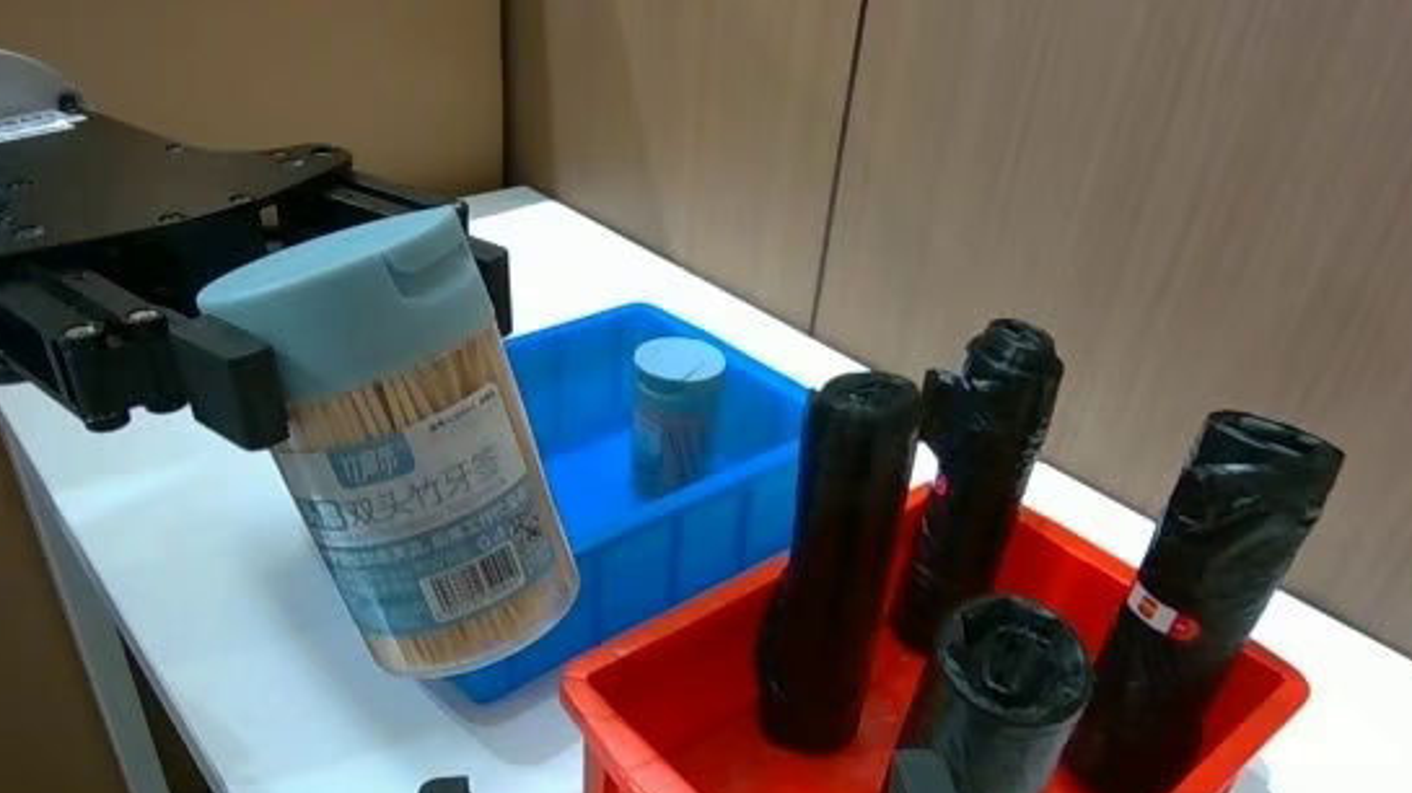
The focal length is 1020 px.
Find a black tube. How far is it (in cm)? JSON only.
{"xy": [822, 623], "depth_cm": 39.3}
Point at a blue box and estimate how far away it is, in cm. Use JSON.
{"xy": [649, 553], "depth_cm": 46.4}
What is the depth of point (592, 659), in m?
0.37
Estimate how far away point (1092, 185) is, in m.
0.56
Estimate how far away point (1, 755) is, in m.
0.89
